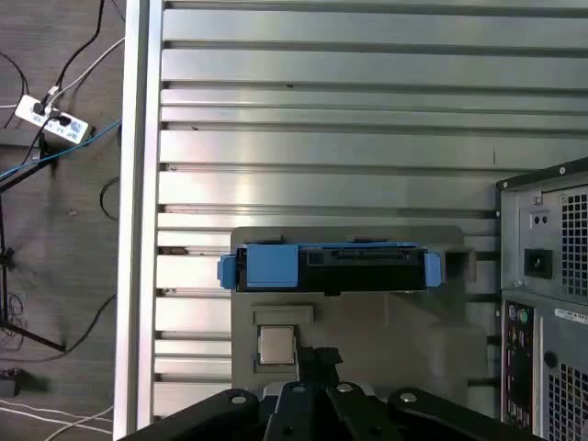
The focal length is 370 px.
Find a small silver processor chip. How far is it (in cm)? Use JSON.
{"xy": [274, 344], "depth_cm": 32.5}
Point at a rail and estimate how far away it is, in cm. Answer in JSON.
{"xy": [143, 184], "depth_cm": 34.9}
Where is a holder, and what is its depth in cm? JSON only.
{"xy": [395, 322], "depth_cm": 33.5}
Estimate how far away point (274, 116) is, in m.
0.352
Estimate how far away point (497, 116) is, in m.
0.351
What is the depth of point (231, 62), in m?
0.353
